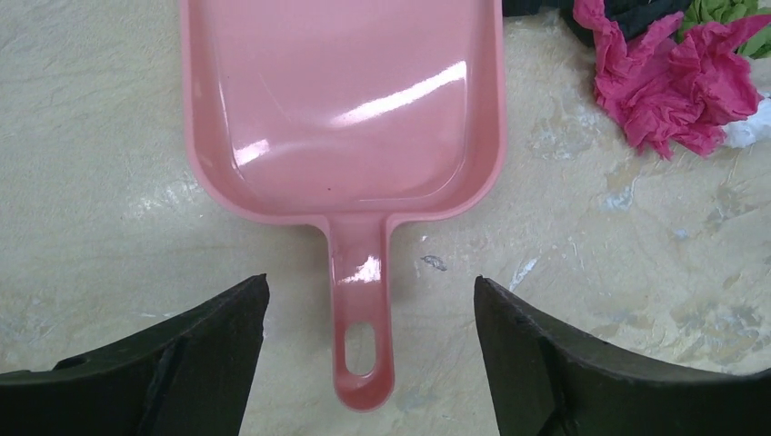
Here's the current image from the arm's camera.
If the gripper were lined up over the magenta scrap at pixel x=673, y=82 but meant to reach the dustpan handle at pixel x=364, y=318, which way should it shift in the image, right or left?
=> left
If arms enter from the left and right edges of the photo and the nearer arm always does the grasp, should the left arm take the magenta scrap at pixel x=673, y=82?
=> no
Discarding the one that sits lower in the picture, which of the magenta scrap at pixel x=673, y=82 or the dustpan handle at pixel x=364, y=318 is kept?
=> the magenta scrap
